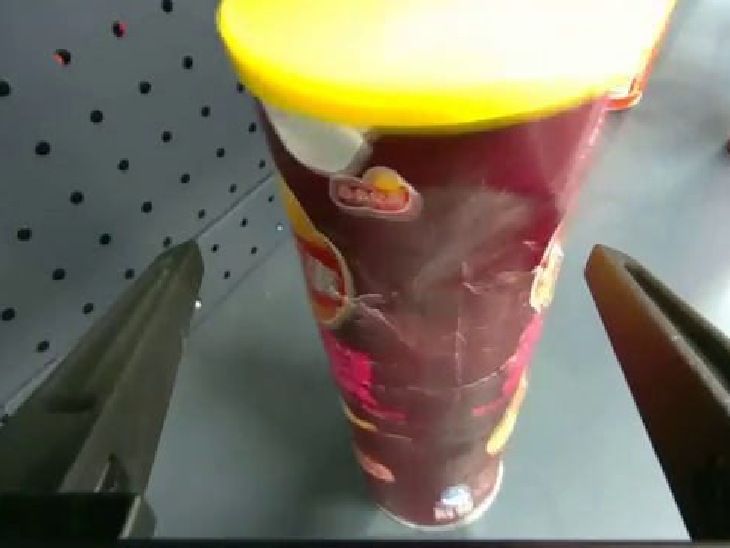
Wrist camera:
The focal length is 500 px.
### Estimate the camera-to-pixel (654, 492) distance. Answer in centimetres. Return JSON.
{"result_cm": 21.4}

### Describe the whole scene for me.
A tall, dark reddish-purple canister with a yellow lid stands upright on a smooth grey surface, between the two dark fingers of a gripper. A grey panel with rows of small holes is on the left, and part of a red object shows behind the canister at the upper right.

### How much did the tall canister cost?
I can't tell from the photo.

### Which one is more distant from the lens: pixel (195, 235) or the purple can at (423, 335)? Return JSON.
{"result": "pixel (195, 235)"}

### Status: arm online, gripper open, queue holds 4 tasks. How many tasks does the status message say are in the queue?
4 tasks

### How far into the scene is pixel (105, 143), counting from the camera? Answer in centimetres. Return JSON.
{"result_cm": 21.5}

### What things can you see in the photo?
A tall canister with a yellow lid, two gripper fingers, a perforated panel, a grey shelf and part of a red object behind.

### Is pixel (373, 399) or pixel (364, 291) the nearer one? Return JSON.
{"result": "pixel (364, 291)"}

